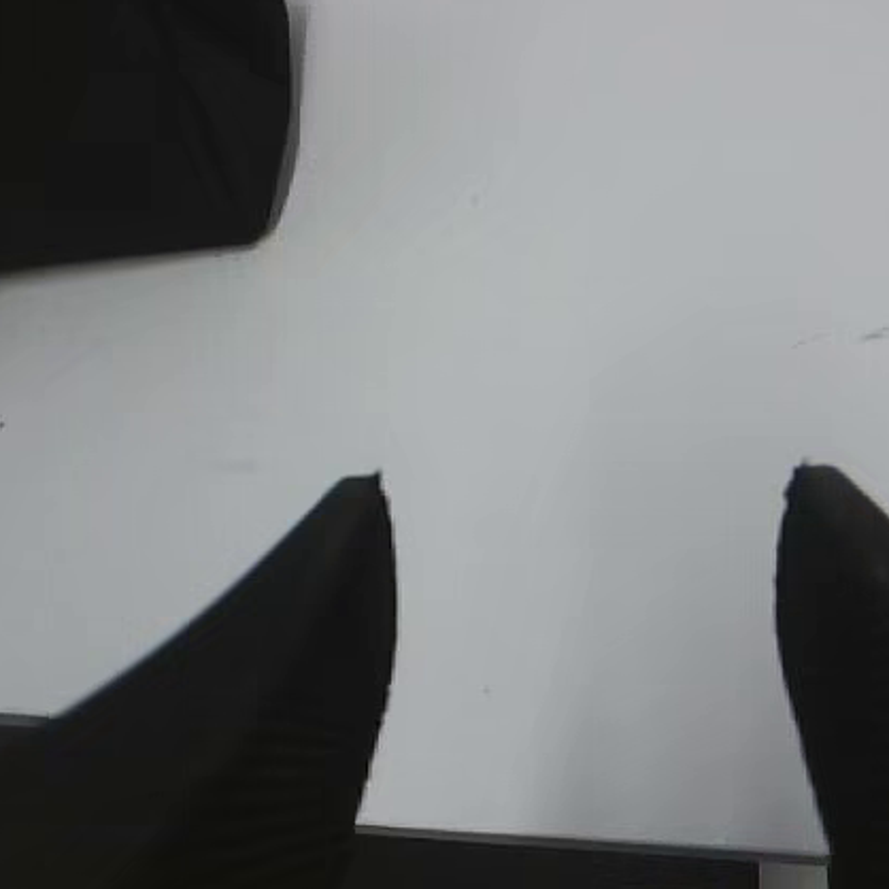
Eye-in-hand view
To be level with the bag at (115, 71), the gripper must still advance 10 in.
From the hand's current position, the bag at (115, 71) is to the left.
